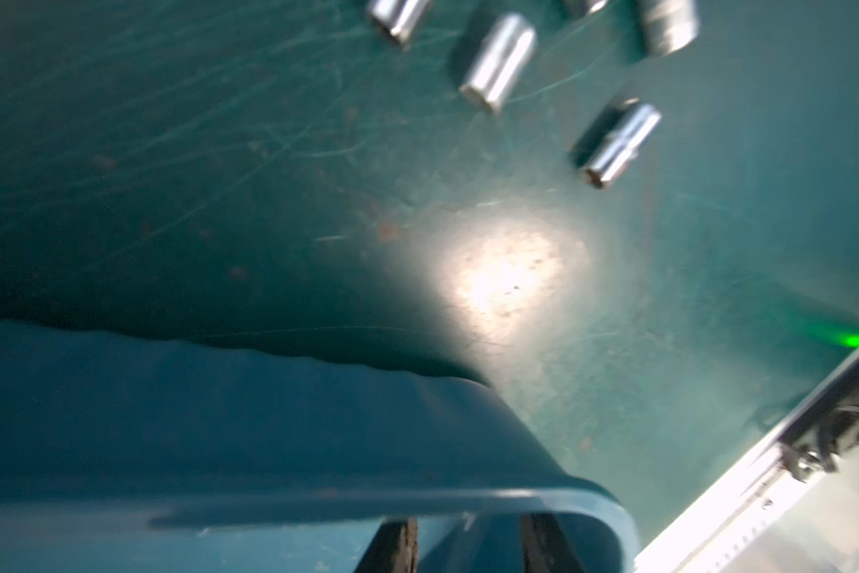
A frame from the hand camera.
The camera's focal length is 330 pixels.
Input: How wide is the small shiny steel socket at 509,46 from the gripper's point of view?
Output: 1.3 cm
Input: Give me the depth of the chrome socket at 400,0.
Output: 8.3 cm
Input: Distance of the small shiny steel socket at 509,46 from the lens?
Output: 9.5 cm
